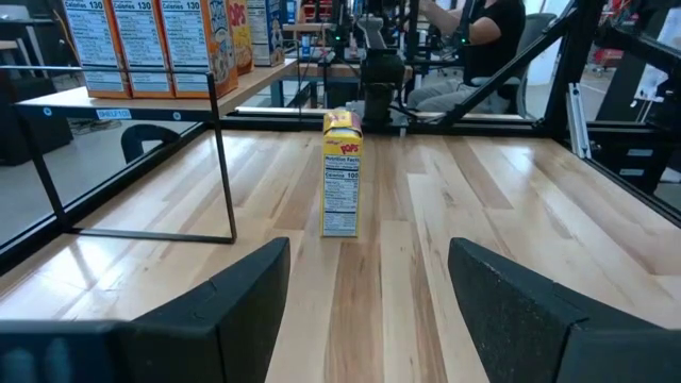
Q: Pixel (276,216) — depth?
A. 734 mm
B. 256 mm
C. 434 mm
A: C.
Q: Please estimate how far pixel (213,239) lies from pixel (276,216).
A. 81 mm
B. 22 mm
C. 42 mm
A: A.
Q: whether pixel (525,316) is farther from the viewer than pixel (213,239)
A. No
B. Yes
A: A.
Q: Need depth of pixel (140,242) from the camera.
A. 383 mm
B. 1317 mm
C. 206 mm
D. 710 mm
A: A.
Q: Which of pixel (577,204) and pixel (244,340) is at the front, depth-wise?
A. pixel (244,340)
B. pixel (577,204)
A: A.
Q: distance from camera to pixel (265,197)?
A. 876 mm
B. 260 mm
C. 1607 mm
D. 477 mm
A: D.
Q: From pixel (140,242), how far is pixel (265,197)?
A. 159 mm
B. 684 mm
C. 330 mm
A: A.
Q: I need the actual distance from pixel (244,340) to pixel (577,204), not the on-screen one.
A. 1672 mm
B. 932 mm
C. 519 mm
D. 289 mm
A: C.
